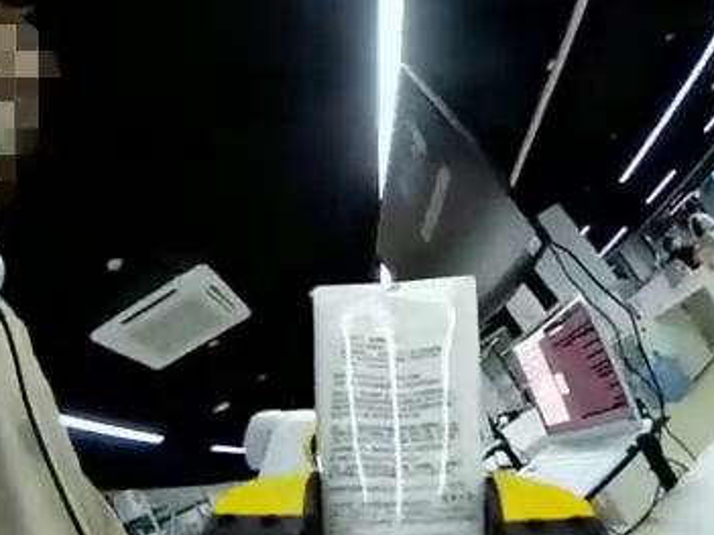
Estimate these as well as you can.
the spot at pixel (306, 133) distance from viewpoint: 2.22m
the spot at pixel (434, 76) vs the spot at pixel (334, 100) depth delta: 0.38m
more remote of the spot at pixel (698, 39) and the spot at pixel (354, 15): The spot at pixel (698, 39)
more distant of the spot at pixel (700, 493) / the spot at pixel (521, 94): The spot at pixel (521, 94)
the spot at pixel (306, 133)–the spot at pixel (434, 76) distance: 0.94m
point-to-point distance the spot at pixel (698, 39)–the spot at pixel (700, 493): 4.85m
